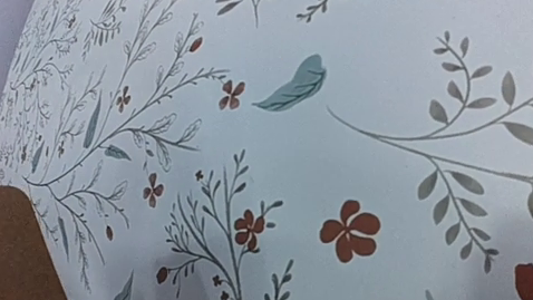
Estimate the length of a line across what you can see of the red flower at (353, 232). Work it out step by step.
Physical size ≈ 1.4 cm
Opposite edges: (336, 251), (372, 214)
Size in the image = √((372 − 336)² + (251 − 214)²) = 52 px
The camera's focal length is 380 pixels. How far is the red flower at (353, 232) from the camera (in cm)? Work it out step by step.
Distance = focal length × physical size ÷ size in the image = 380 × 1.4 ÷ 52 = 10.2 cm
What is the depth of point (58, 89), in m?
0.241
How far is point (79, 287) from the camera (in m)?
0.183
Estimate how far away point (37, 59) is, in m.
0.301
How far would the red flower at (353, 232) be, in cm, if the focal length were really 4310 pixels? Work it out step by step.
Distance = focal length × physical size ÷ size in the image = 4310 × 1.4 ÷ 52 = 116.0 cm
